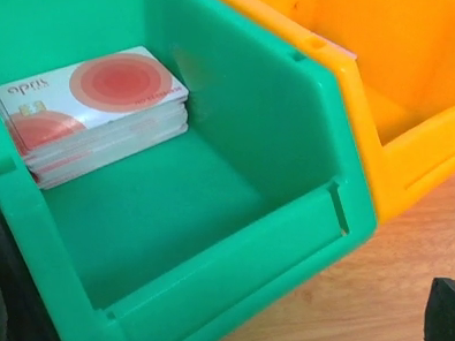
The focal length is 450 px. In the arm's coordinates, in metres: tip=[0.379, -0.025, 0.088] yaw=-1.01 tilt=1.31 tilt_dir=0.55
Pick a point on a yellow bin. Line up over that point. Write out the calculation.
Yellow bin: at (417, 50)
Spot straight below the gripper: below the image
Offset right in the image ≈ 0.114 m
Offset up in the image ≈ 0.183 m
Image right, in the arm's axes = (cos(yaw), sin(yaw)) = (cos(-1.01), sin(-1.01)) = (0.532, -0.847)
Image up, in the arm's axes = (-sin(yaw), cos(yaw)) = (0.847, 0.532)
Move = offset right × image right + offset up × image up = 0.114 × (0.532, -0.847) + 0.183 × (0.847, 0.532) = (0.216, 0.001) m
Target = tip + move = (0.379, -0.025) + (0.216, 0.001) = (0.595, -0.024) m
Distance to move = √(0.216² + 0.001²) = 0.216 m
Lined up before moving (within 0.02 m)? 0.216 ≥ 0.02, so no
